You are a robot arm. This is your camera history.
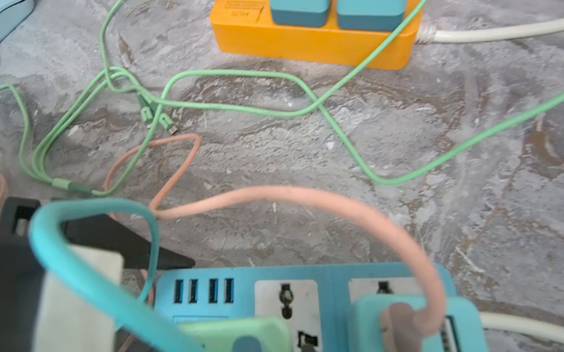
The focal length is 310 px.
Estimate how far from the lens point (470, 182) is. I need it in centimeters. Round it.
21 centimeters.

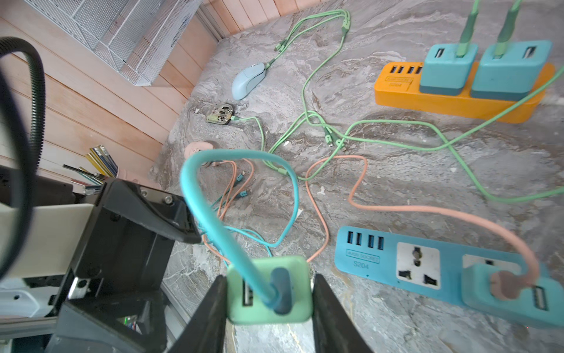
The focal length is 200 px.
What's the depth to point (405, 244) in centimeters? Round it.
21 centimeters.

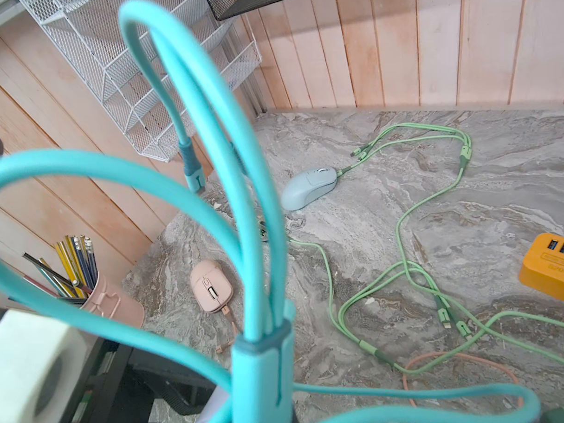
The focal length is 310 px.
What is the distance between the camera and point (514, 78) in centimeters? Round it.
54 centimeters.

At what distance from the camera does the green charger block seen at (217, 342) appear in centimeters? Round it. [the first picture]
8 centimeters.

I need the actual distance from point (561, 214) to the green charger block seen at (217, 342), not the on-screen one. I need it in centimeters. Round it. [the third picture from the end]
21 centimeters.

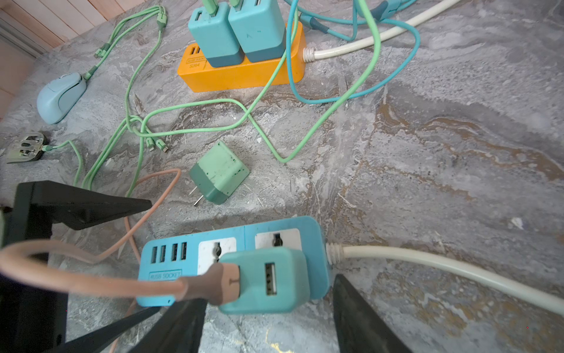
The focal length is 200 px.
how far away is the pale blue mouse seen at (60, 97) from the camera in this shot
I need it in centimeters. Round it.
37 centimeters.

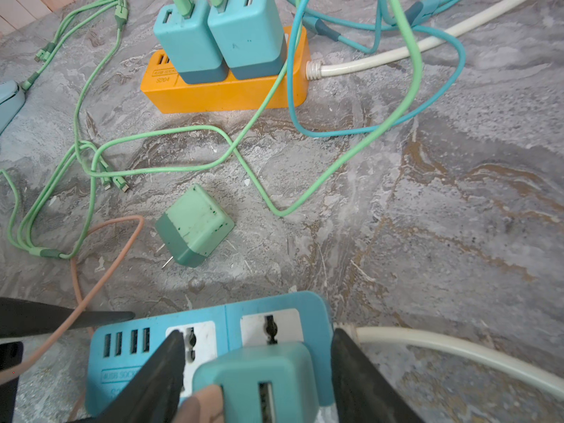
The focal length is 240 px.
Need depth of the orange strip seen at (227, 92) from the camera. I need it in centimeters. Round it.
20 centimeters.

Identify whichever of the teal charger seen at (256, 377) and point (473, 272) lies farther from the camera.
Point (473, 272).

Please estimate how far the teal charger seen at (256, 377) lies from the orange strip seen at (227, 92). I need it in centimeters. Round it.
19 centimeters.

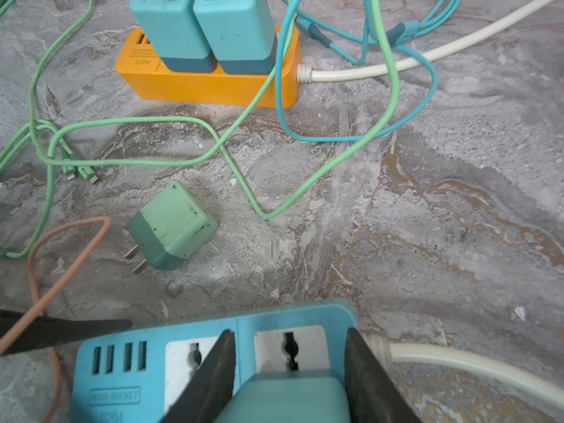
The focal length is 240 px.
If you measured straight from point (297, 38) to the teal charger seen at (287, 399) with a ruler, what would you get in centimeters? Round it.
21 centimeters.

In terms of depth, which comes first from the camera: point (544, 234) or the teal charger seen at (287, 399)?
The teal charger seen at (287, 399).

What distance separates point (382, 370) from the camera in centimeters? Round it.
7 centimeters.

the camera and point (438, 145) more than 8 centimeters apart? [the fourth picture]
Yes.

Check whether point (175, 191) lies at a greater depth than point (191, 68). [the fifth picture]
Yes.

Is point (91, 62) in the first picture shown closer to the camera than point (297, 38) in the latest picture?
No.

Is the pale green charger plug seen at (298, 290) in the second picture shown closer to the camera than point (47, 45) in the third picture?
Yes.

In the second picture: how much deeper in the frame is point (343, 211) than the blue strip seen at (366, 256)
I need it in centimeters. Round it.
6 centimeters.

